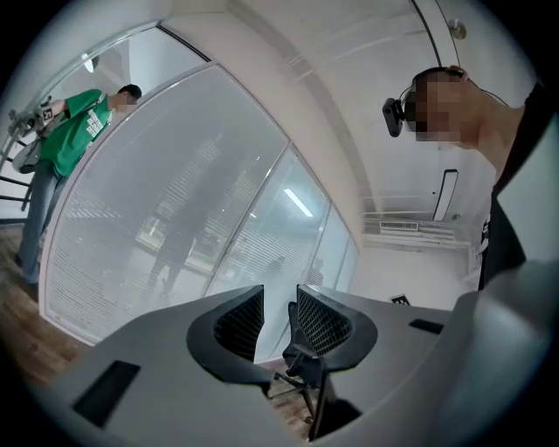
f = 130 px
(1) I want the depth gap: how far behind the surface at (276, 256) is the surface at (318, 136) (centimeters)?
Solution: 38 centimetres.
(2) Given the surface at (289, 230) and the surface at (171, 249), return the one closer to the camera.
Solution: The surface at (171, 249).
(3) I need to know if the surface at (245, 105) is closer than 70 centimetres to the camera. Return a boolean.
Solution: False
